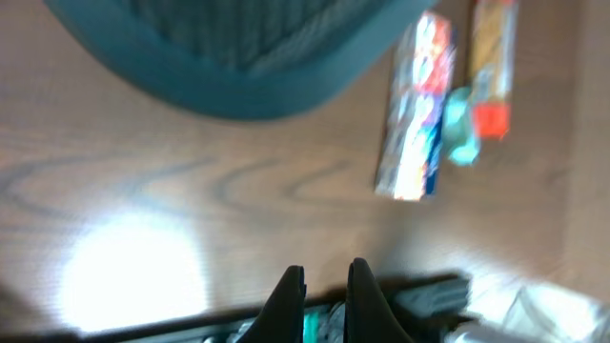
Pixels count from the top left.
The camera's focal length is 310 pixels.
Which has more distance from the camera: the spot at x=502, y=91 or the spot at x=27, y=69? Tell me briefly.
It would be the spot at x=502, y=91.

Please give distance of the spot at x=164, y=95 from the spot at x=467, y=105. Tell me briefly.
They're about 17.9 in apart.

Compute the norm of the vector from the spot at x=426, y=160 to the spot at x=201, y=200. Tell me briefly.
Around 12.4 in, point to point.

Depth order question: does the spot at x=164, y=95 come after the spot at x=467, y=105 going away from the camera? Yes or no?
No

Which is closer to the camera if you compare the spot at x=426, y=160 and the spot at x=201, y=200? Tell me briefly.
It's the spot at x=201, y=200.

depth from camera for the spot at x=53, y=160
Tell me briefly.
About 12.4 in.

Estimate the distance that separates the spot at x=502, y=91 and the spot at x=27, y=69. Tell me briefly.
Somewhere around 26.7 in.

